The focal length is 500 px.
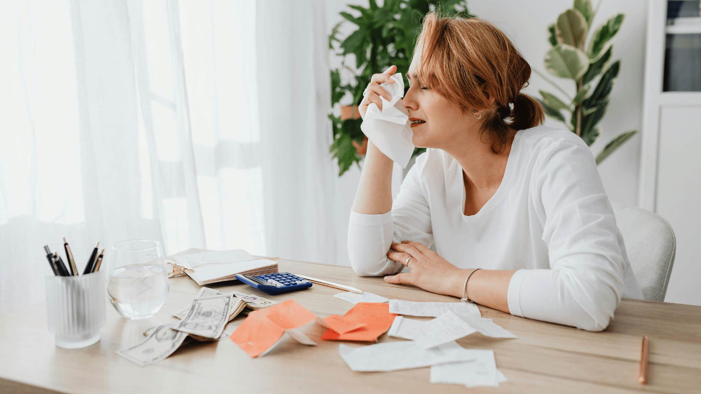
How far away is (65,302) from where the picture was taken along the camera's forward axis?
32.1 inches

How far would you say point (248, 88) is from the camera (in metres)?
2.46

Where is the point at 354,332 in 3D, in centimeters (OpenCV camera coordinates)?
(1, 24, 88)

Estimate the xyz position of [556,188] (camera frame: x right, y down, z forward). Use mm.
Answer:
(450, -20, 1099)

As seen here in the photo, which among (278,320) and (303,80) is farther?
(303,80)

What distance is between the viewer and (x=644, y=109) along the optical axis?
8.13ft

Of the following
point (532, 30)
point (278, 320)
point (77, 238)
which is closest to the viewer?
point (278, 320)

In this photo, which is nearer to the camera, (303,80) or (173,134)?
(173,134)

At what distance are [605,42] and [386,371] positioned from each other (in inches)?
95.7

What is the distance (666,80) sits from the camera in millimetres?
2461

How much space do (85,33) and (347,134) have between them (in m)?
1.48

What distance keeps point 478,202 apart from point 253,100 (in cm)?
147

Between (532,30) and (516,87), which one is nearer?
(516,87)

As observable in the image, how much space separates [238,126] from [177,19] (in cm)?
60

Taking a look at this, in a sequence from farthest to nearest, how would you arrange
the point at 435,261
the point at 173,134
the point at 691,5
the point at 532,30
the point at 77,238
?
the point at 532,30 → the point at 691,5 → the point at 173,134 → the point at 77,238 → the point at 435,261

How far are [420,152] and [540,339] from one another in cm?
205

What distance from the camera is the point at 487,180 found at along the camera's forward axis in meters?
1.39

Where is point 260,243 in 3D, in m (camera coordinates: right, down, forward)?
(-0.46, 0.24, 2.59)

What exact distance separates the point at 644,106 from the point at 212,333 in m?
2.47

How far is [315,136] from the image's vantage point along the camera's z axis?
3041mm

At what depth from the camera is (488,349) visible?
83 centimetres

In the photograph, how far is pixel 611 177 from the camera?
2941 mm

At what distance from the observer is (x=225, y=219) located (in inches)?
92.4
